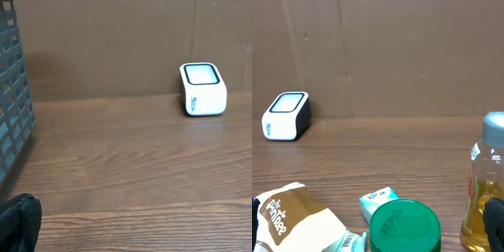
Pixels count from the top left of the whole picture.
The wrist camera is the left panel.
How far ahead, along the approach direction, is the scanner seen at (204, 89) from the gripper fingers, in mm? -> 399 millimeters
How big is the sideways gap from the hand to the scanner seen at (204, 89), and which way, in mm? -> right: 119 millimeters
